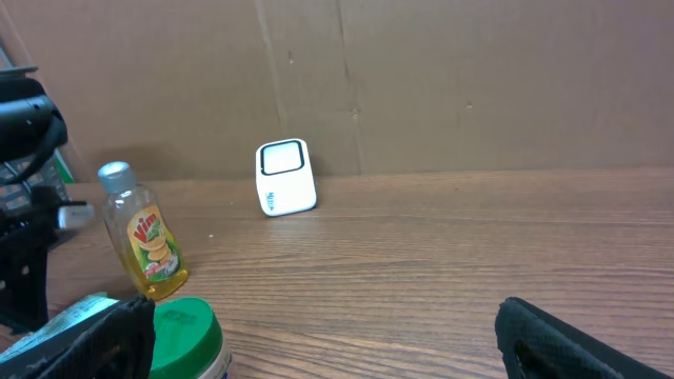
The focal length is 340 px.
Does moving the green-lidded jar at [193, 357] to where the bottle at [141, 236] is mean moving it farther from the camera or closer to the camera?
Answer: farther
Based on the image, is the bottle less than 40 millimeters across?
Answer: no
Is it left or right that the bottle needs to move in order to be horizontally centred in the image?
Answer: right
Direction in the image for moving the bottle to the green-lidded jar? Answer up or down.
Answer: down
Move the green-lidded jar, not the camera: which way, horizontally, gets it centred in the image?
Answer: right
